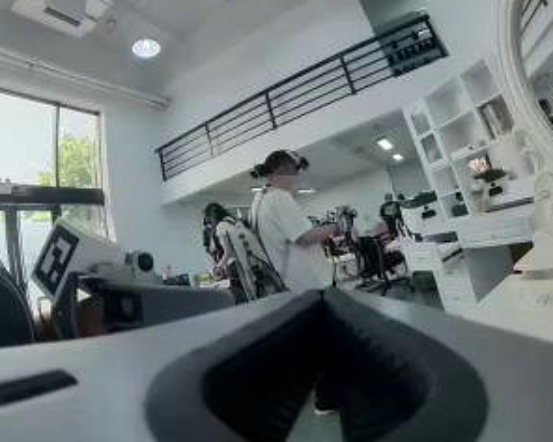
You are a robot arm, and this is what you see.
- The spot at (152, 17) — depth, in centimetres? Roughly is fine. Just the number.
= 441
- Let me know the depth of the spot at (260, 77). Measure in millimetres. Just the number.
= 4664
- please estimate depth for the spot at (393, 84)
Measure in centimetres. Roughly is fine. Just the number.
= 356
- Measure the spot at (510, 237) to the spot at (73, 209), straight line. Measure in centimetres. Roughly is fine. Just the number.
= 610
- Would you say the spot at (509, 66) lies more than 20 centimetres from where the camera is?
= Yes.
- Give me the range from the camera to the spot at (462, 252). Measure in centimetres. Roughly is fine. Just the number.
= 183
